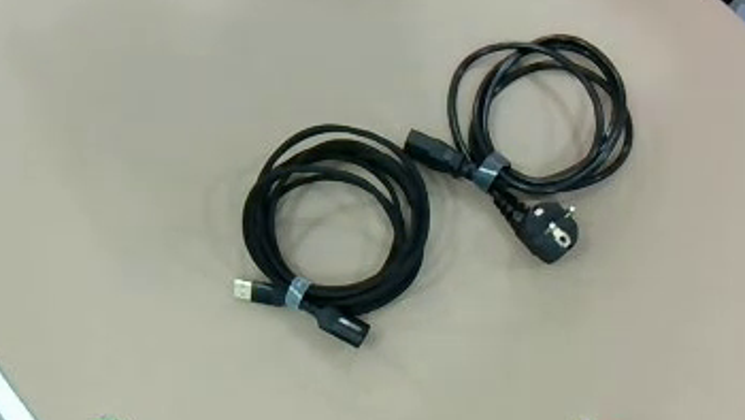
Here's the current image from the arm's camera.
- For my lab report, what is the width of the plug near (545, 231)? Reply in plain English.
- To fit around the plug near (545, 231), the fingers should spread 38 mm.
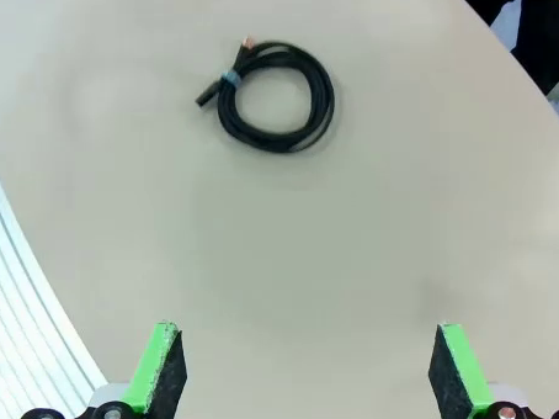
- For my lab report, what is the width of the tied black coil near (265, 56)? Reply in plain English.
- To fit around the tied black coil near (265, 56), the fingers should spread 123 mm.
